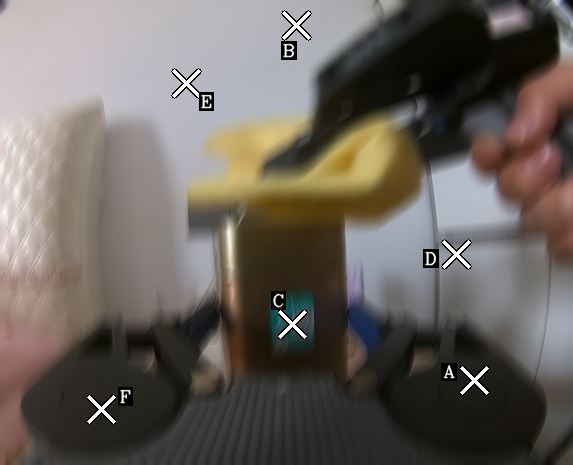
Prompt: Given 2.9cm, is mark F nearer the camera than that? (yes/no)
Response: no

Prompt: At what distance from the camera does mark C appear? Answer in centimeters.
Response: about 12.1cm

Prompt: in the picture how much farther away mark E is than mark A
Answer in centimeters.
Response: about 54.0cm

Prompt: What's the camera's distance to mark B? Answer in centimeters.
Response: about 63.3cm

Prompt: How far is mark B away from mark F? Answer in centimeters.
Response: about 92.7cm

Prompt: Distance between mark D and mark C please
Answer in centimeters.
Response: about 53.7cm

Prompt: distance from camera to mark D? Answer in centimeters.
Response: about 50.0cm

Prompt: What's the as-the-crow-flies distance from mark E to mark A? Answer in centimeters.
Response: about 76.9cm

